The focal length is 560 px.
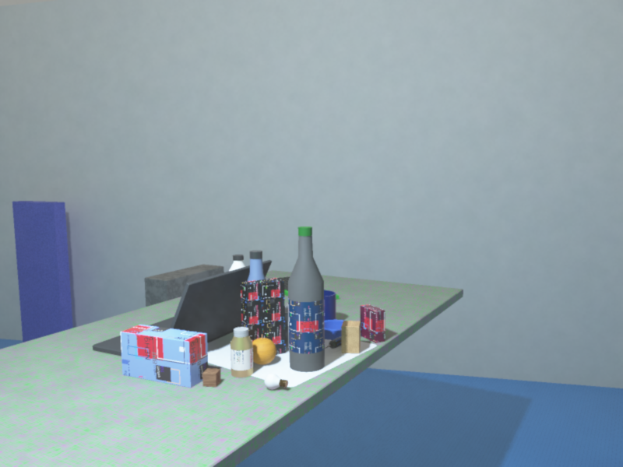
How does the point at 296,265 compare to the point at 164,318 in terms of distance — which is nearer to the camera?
the point at 296,265

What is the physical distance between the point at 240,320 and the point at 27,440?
0.643m

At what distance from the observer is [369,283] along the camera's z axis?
2052 mm

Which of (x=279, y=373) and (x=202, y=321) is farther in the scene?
(x=202, y=321)

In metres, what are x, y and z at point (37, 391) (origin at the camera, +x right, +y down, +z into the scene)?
(-0.531, 0.308, 1.089)

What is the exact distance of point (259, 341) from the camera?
3.973 ft

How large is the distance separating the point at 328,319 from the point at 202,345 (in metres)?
0.446

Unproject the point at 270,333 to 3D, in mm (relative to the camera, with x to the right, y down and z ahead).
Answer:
(-93, 227, 1270)

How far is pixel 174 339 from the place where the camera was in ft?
3.615

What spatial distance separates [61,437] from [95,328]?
64.5 centimetres

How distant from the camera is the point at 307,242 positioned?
116.4cm

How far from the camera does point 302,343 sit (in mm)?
1166

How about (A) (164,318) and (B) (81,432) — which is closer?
(B) (81,432)

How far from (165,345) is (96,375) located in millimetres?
186

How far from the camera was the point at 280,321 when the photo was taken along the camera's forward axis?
1279 millimetres

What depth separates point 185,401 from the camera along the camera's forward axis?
3.400 ft

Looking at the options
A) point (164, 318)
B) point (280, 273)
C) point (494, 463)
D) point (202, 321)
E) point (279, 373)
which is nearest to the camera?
point (279, 373)

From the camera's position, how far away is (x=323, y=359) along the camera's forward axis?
1194mm

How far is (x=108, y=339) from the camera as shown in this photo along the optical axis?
1374mm

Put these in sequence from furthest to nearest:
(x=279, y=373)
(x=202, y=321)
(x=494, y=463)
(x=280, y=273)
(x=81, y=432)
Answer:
(x=494, y=463) > (x=280, y=273) > (x=202, y=321) > (x=279, y=373) > (x=81, y=432)

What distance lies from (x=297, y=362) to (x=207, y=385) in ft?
0.627

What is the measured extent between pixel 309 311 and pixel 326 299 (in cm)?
32.3

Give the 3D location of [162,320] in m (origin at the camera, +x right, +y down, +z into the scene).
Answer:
(-0.423, 0.246, 1.592)
